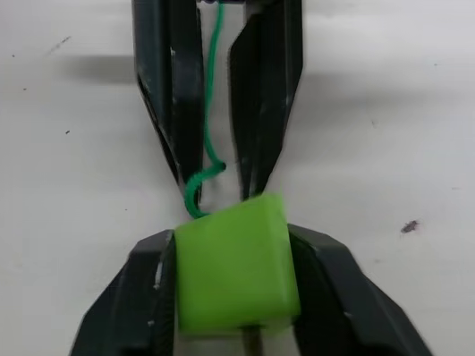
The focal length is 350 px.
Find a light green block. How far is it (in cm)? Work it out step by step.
Pixel: (237, 266)
Opposite edges: (226, 208), (241, 328)
Apparent size = √((241 − 226)² + (328 − 208)²) = 121 px
True size ≈ 2.8 cm
Depth = focal length × true size ÷ apparent size = 350 × 2.8 ÷ 121 = 8.1 cm
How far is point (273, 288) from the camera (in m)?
0.07
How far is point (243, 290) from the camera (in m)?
0.08
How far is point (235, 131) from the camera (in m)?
0.11
